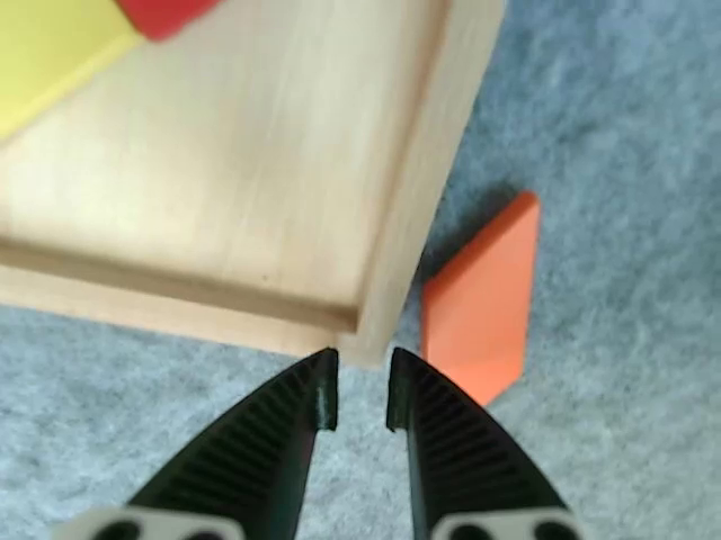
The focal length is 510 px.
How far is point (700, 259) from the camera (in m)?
0.13
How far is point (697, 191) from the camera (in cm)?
12.4
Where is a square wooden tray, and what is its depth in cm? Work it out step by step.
Location: (225, 213)
Endpoints: (41, 116), (444, 185)
Size in the image = √((444 - 41)² + (185 - 116)²) = 409 px
Real size ≈ 8.4 cm
Distance from the camera = focal length · real size / size in the image = 510 · 8.4 / 409 = 10.5 cm
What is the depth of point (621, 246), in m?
0.13
